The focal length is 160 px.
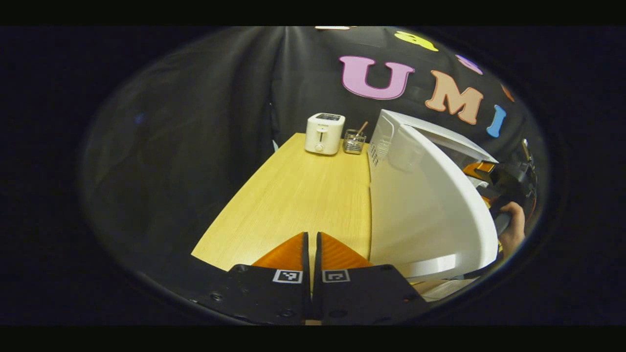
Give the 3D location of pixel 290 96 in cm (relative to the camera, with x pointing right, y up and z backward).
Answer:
(-10.7, 44.1, -63.1)

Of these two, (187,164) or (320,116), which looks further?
(320,116)

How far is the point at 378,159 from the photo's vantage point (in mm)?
402

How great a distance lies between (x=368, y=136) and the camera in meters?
0.695

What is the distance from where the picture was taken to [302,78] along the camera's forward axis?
57.8cm

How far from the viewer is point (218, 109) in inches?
15.29

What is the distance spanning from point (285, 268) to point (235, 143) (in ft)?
1.927

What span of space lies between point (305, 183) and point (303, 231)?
16.3cm

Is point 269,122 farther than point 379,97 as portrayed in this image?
Yes

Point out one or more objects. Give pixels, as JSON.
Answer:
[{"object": "open microwave door", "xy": [425, 205]}]

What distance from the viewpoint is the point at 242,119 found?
0.531 meters

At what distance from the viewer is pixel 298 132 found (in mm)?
754

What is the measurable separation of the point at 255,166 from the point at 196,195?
36.3cm

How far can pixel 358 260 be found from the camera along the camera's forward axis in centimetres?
9.1

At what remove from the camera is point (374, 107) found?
59.8 cm

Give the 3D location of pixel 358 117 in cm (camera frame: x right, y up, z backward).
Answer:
(21.3, 32.8, -65.5)

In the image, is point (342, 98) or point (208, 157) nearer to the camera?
point (208, 157)

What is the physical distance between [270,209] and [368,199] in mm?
253
